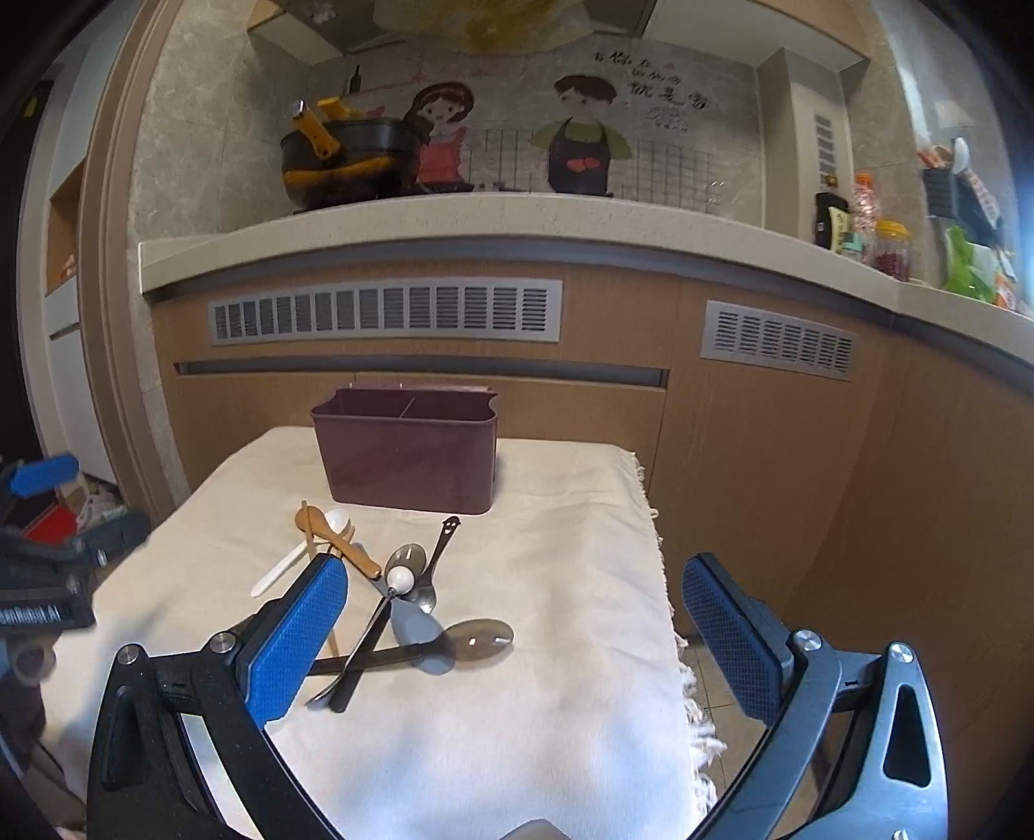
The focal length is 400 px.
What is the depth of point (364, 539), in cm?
35.5
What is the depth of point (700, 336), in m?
0.478
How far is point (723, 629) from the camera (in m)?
0.080
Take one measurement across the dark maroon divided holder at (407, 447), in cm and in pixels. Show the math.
Real span ≈ 13.1 cm
Edge pixels: (400, 508), (405, 386)
Span in pixels = √((405 − 400)² + (508 − 386)²) = 122 px
